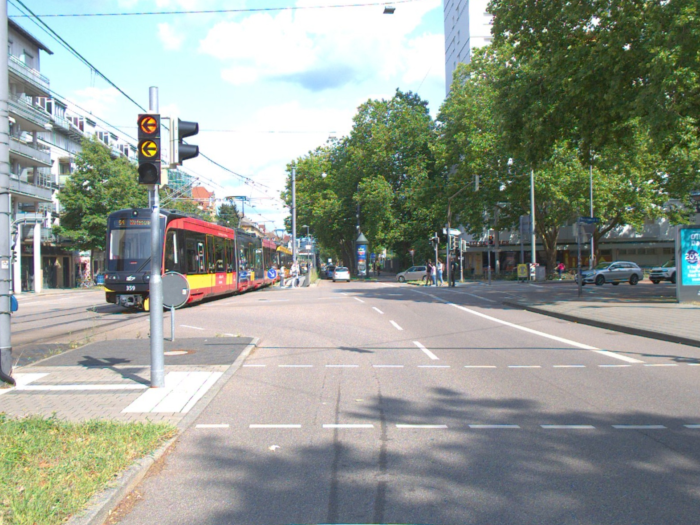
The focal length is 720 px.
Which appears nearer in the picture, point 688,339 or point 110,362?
point 110,362

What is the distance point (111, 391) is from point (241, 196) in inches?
1448

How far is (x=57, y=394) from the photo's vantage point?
837cm

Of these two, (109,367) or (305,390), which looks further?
(109,367)

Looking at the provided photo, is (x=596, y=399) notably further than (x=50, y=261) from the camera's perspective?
No

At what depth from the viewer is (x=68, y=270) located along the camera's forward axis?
74.5m

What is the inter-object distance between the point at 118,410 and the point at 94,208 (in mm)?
63235

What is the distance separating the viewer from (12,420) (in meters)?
6.64

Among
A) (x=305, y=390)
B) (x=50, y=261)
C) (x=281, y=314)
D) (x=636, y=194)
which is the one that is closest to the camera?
(x=305, y=390)

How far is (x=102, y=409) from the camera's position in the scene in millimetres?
7443

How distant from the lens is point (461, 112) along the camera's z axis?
60881 mm

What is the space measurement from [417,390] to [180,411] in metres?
2.86

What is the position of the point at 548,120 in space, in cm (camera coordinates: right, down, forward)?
(917, -628, 3349)

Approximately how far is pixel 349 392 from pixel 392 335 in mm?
7427

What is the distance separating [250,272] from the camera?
145 ft

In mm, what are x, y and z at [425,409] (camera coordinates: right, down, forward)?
(794, 1456, 7540)

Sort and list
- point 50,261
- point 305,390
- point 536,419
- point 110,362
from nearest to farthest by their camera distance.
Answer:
point 536,419 → point 305,390 → point 110,362 → point 50,261

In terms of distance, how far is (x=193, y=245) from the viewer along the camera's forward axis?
27174 millimetres

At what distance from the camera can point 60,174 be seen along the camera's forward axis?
73.3m

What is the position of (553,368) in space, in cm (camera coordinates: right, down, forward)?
(298, 147, 1060)

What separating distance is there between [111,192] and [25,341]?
53.3 meters

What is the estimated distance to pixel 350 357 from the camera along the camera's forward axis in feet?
38.3

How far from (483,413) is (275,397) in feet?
7.74
